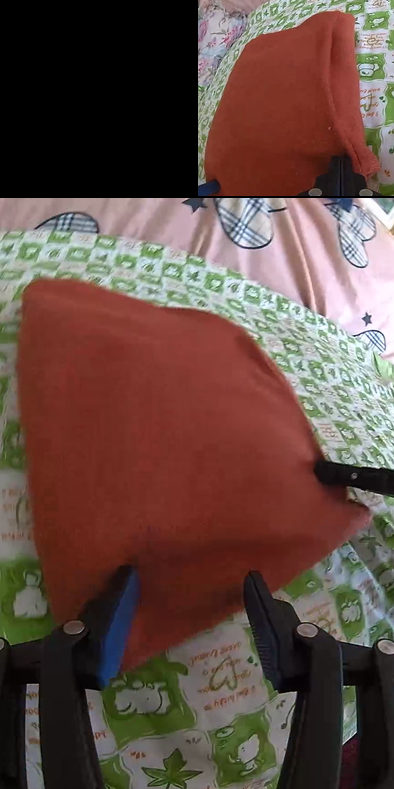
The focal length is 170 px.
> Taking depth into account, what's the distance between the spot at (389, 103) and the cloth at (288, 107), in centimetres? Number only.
9.3
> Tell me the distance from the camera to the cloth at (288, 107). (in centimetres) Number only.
16.0
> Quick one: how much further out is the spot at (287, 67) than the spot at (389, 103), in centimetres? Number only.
6.2
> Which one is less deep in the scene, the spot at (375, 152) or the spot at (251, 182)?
spot at (375, 152)
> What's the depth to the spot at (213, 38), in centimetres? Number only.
60.3
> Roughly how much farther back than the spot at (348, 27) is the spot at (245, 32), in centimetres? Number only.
37.8
